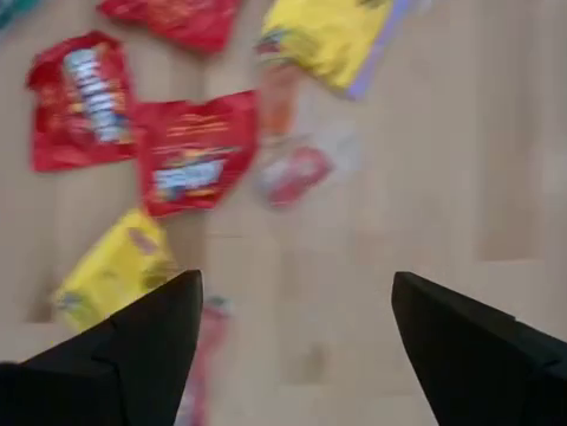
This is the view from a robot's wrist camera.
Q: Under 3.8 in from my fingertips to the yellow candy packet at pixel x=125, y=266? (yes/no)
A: No
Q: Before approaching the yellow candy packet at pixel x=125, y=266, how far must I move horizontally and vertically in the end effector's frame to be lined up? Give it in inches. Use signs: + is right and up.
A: [-3.6, -2.0]
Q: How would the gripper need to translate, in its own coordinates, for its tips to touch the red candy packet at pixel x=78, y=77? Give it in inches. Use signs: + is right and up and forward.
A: [-4.7, 2.1, 5.6]
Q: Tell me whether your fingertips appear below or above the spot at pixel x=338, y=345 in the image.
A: Above
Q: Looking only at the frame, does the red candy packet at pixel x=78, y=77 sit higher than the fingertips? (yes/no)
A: Yes
